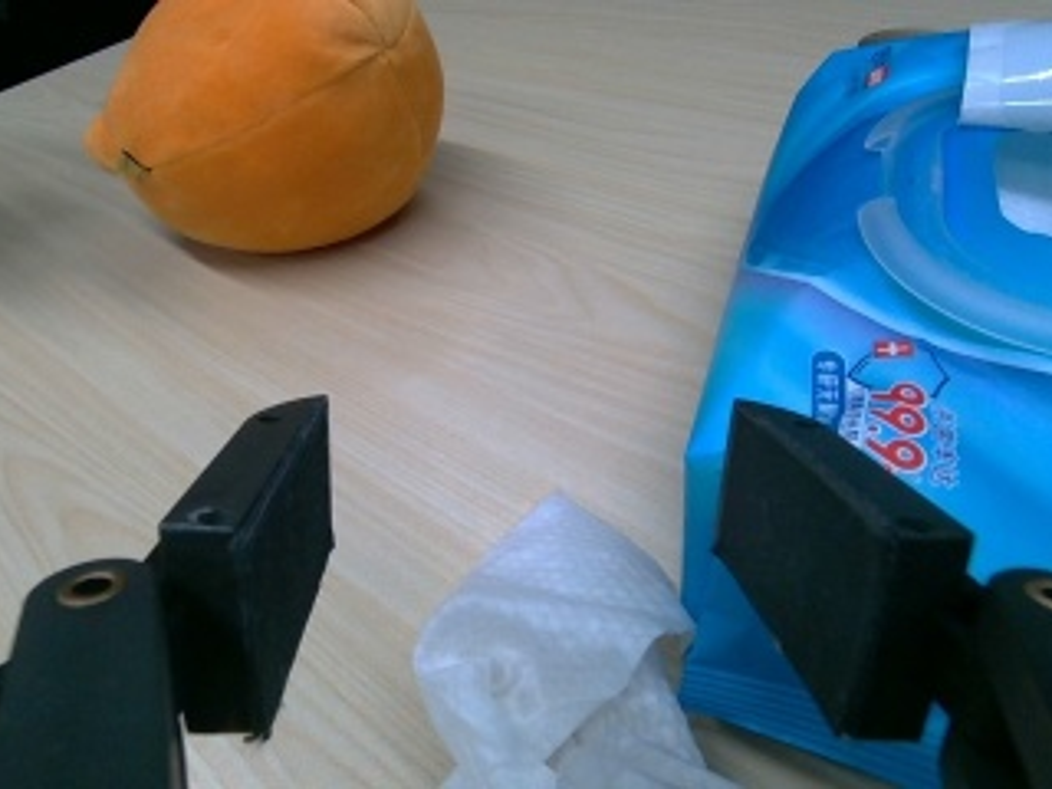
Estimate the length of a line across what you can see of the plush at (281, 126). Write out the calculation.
Physical size: about 14.3 cm
Edge pixels: (90, 126), (438, 126)
Apparent size = 438 - 90 = 348 px
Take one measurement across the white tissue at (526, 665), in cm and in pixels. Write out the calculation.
Physical size: about 5.6 cm
Edge pixels: (423, 689), (693, 629)
Apparent size = sqrt((693 - 423)^2 + (689 - 629)^2) = 277 px
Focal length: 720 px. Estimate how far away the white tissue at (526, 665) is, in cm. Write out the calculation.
Distance = focal length * physical size / apparent size = 720 * 5.6 / 277 = 14.6 cm
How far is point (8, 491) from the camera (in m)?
0.234
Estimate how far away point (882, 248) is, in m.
0.150
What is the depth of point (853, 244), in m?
0.155
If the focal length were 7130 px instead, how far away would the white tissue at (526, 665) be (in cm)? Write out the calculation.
Distance = focal length * physical size / apparent size = 7130 * 5.6 / 277 = 144.1 cm
